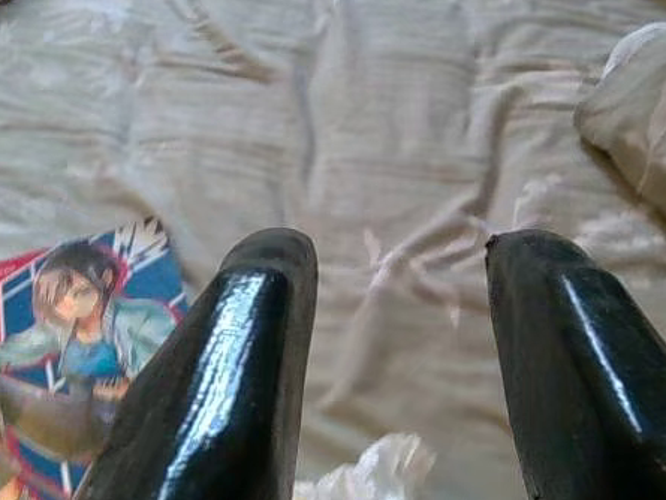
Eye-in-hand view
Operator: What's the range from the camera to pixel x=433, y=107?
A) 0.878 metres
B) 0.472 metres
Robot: B) 0.472 metres
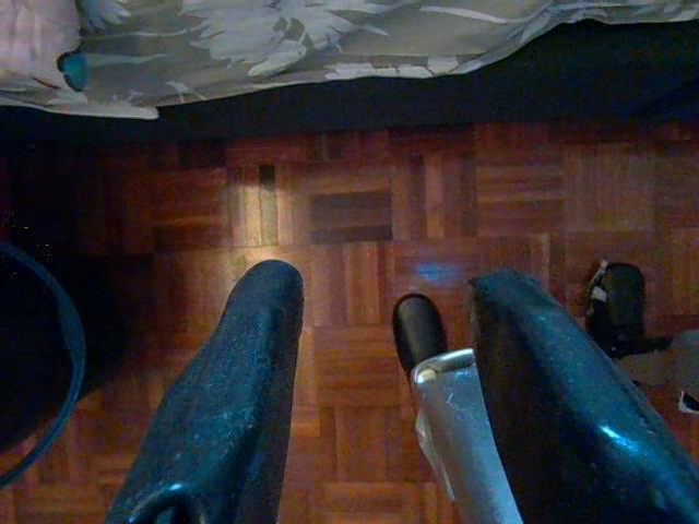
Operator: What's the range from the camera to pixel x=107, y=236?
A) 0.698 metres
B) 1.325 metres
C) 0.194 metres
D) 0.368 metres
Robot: A) 0.698 metres
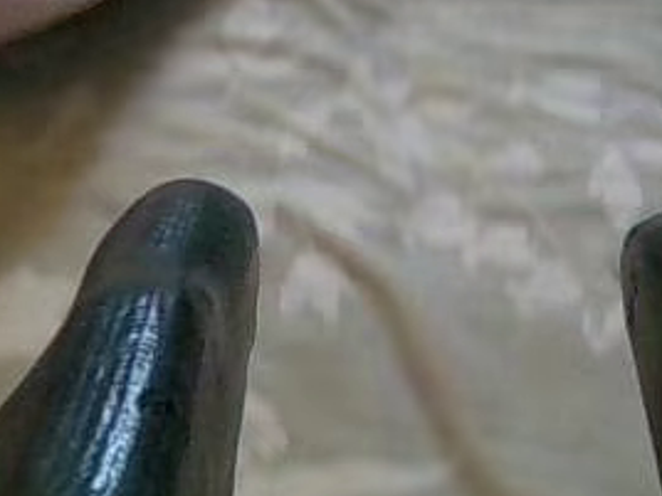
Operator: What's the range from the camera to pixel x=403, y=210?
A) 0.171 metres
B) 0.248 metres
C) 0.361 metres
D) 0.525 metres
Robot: C) 0.361 metres
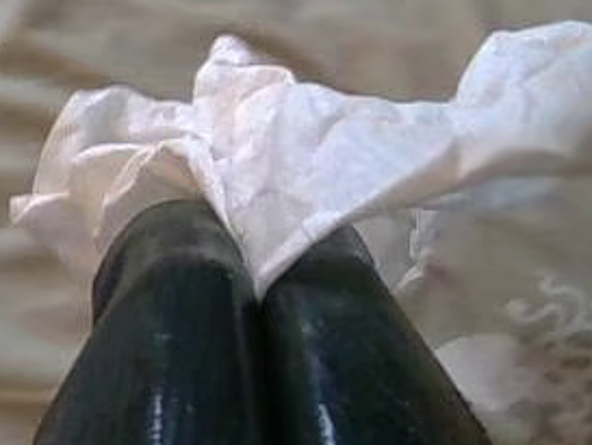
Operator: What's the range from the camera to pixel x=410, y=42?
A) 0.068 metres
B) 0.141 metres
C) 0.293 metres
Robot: C) 0.293 metres
